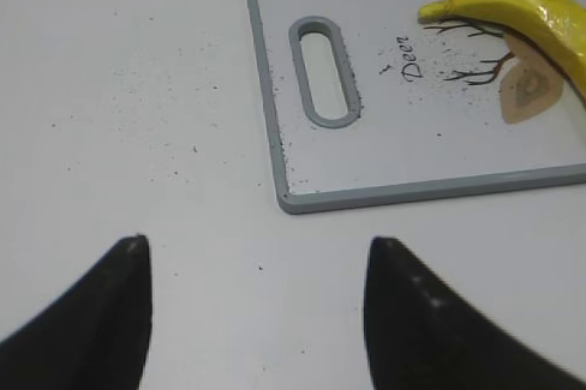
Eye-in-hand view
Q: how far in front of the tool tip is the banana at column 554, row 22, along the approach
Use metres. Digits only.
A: 0.305
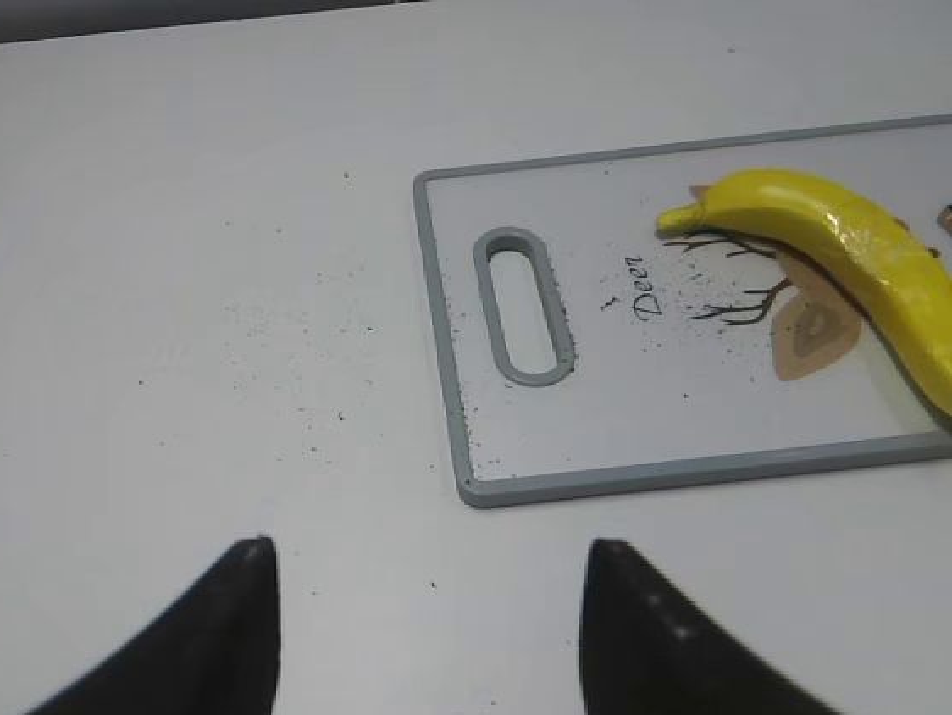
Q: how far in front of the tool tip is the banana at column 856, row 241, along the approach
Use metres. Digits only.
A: 0.302
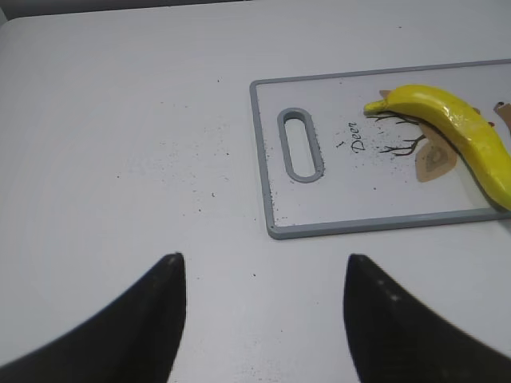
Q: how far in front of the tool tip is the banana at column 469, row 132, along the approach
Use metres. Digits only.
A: 0.288
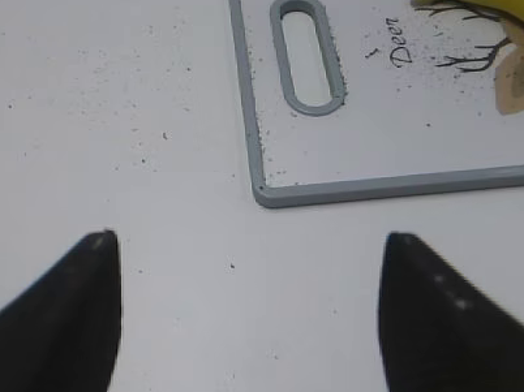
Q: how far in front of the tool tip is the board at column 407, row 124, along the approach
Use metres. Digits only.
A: 0.265
